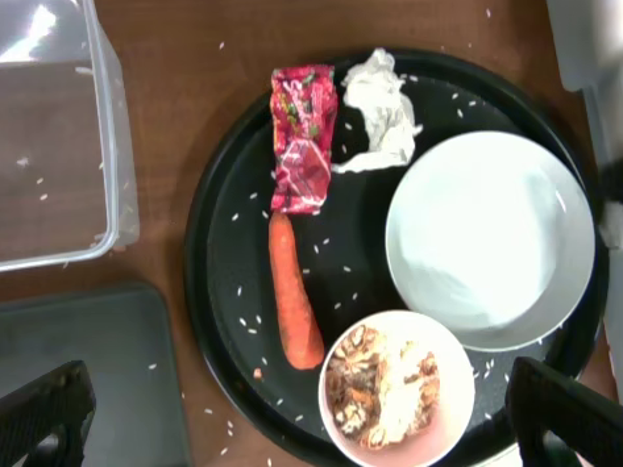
Quick question, how long is the red wrapper? Report lengths in cm.
11.9 centimeters
Let me know whether the red wrapper exceeds 10 centimeters in width. (yes/no)
No
Distance of the round black tray at <228, 265> relative to the white bowl at <491, 238>? Report lengths in cm.
23.4 centimeters
